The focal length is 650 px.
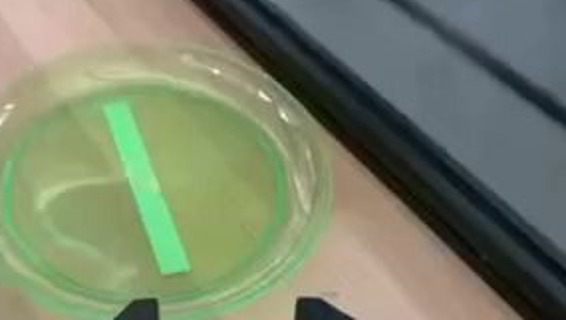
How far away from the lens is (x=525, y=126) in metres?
1.60

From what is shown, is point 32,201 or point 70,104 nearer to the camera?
point 32,201

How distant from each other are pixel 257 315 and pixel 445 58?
159.6 cm

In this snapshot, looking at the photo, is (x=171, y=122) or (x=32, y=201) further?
(x=171, y=122)

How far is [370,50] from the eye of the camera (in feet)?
5.70

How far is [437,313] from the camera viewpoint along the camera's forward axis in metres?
0.26

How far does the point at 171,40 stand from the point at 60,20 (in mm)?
64

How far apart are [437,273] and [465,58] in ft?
5.16

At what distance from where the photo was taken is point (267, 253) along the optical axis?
10.40 inches

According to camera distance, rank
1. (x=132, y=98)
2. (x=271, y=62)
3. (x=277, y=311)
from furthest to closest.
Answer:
1. (x=271, y=62)
2. (x=132, y=98)
3. (x=277, y=311)

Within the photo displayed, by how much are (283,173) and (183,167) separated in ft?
0.15

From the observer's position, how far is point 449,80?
66.53 inches

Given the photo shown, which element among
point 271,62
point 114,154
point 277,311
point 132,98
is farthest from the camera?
point 271,62

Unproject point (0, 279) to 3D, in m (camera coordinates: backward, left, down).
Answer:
(-0.234, 0.109, 0.045)

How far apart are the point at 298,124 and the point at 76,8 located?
0.485 ft

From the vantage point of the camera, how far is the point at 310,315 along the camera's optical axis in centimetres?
9.8

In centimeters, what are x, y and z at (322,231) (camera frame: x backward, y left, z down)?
(-27.7, -1.6, 3.0)

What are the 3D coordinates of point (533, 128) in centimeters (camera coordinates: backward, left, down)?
(-160.1, -55.2, -6.5)

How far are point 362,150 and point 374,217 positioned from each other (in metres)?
0.04

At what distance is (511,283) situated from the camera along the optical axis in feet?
0.90

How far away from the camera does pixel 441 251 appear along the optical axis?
27.9 centimetres

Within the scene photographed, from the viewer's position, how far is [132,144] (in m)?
0.30

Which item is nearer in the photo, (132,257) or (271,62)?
(132,257)
